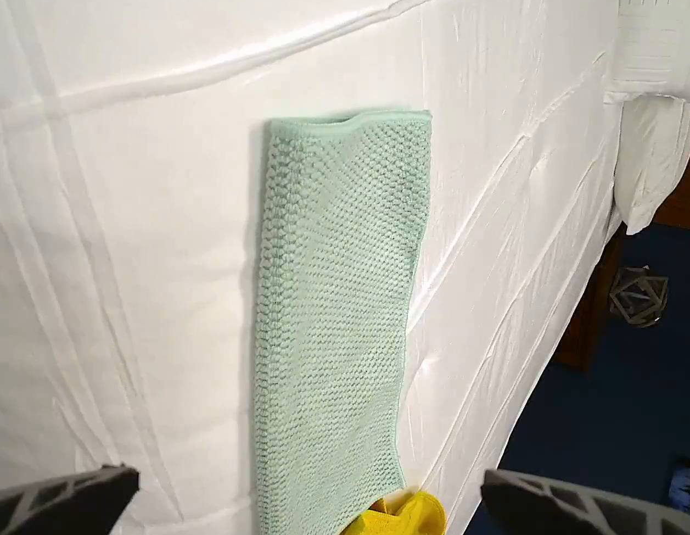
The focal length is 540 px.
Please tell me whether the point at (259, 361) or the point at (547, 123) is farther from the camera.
the point at (547, 123)
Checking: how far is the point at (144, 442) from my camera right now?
22.1 cm
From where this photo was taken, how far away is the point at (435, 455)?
56.8 cm
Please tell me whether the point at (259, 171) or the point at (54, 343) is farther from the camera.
the point at (259, 171)
